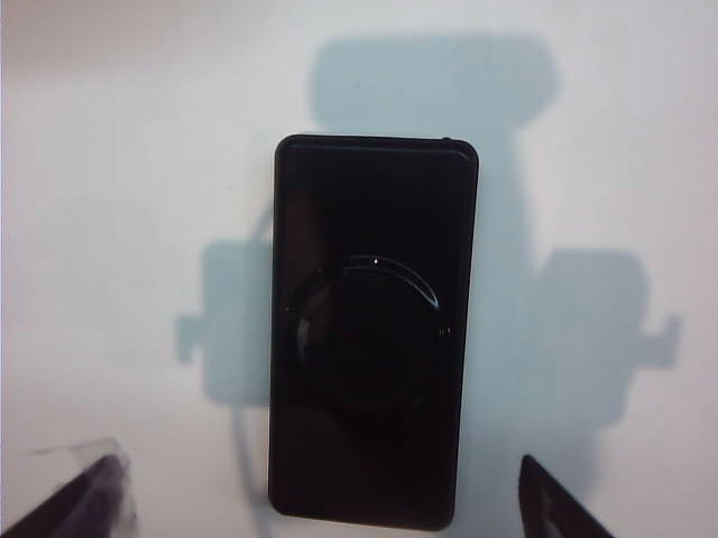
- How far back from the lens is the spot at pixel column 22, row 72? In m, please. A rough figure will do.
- Maybe 0.20 meters.
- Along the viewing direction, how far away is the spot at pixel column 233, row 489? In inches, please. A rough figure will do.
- About 8 inches.
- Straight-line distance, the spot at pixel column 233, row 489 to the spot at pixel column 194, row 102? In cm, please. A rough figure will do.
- 16 centimeters
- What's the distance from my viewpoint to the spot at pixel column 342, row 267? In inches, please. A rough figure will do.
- Looks like 7 inches.
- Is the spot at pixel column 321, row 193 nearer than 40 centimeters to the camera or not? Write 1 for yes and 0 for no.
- 1
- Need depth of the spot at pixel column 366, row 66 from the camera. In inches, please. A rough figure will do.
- 7 inches or so.
